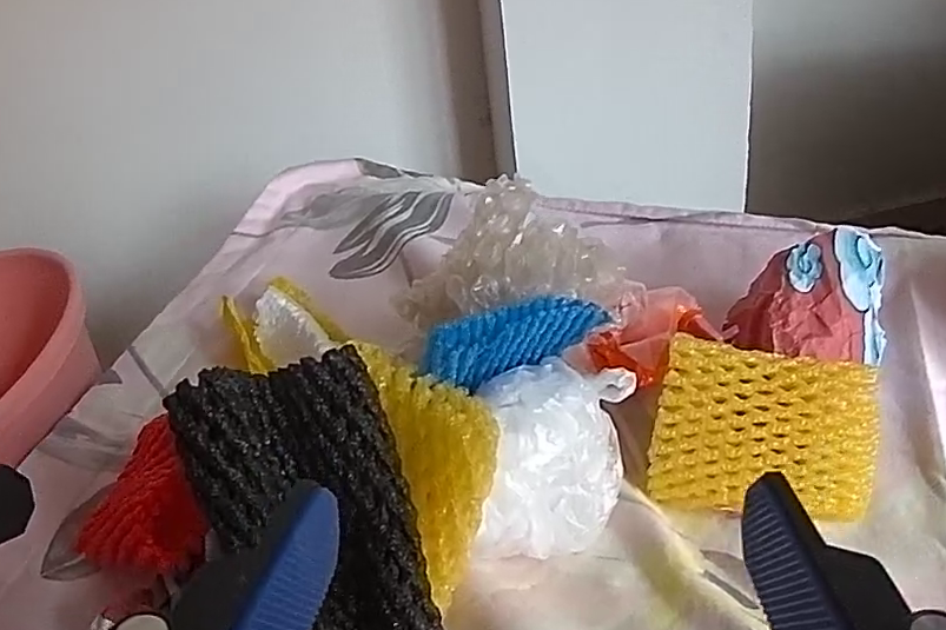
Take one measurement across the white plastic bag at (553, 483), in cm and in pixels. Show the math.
True size ≈ 6.2 cm
Opposite edges: (552, 556), (556, 360)
Size in the image = √((556 − 552)² + (556 − 360)²) = 196 px
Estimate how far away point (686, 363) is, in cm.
24.3
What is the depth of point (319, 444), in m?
0.175
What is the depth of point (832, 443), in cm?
22.7
